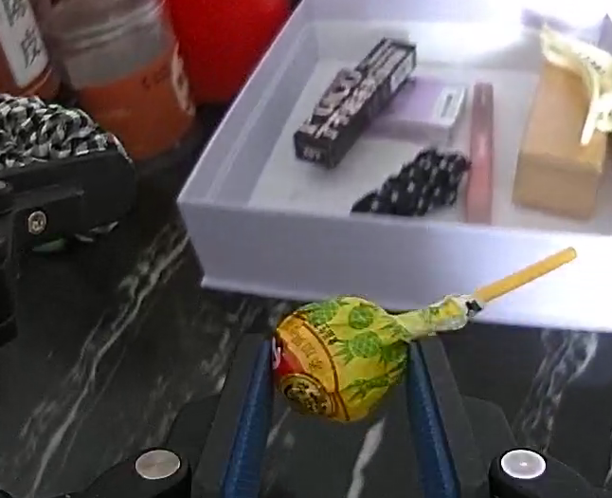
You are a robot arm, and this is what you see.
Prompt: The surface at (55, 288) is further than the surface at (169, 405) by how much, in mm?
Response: 58 millimetres.

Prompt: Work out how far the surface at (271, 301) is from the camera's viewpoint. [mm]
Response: 290 millimetres.

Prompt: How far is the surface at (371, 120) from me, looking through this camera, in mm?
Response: 341 millimetres.

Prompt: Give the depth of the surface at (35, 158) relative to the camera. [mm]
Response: 144 millimetres.

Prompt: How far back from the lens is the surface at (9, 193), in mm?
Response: 106 millimetres.

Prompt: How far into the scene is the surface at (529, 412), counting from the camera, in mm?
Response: 228 millimetres.

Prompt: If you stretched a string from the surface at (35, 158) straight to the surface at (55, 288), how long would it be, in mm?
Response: 191 millimetres.

